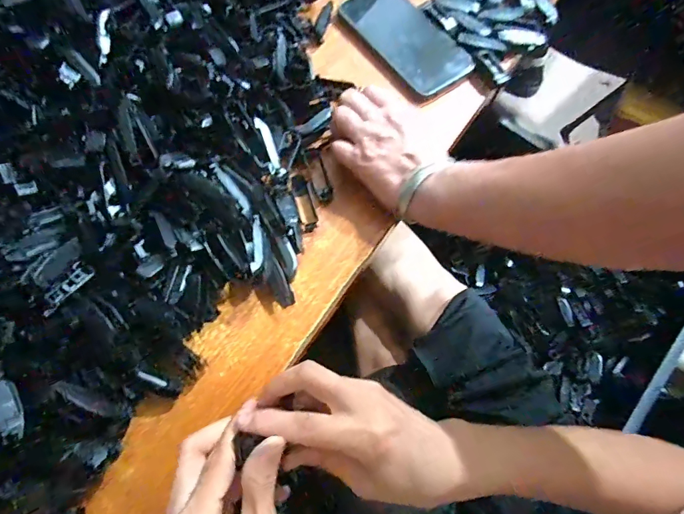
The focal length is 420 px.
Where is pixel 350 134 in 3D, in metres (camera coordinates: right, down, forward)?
(0.007, -0.111, 0.382)

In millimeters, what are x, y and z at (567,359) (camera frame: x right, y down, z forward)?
(378, 173, 713)

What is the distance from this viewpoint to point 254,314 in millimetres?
363

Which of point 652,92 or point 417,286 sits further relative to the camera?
point 652,92

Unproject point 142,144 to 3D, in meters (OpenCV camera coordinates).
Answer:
(-0.166, -0.092, 0.337)

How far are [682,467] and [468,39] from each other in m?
0.434

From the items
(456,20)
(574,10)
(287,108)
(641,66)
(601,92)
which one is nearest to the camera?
(287,108)

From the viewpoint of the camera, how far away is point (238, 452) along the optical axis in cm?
24.2

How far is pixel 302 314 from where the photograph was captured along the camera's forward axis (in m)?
0.367

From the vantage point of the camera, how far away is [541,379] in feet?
1.478

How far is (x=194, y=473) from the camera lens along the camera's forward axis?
0.241 m

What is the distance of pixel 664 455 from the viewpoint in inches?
11.94

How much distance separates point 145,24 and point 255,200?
0.192 m

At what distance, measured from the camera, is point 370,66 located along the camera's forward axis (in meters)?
0.467

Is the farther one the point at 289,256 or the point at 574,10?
the point at 574,10

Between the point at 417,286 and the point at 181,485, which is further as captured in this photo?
the point at 417,286

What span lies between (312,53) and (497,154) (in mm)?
483

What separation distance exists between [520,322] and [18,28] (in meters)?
0.803

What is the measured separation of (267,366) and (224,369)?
0.037 m

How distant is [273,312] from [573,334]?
1.928 feet

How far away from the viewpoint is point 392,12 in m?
0.489

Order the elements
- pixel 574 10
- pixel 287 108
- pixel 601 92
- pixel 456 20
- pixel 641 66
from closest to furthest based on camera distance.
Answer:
pixel 287 108, pixel 456 20, pixel 641 66, pixel 574 10, pixel 601 92

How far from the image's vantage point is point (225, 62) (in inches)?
15.24
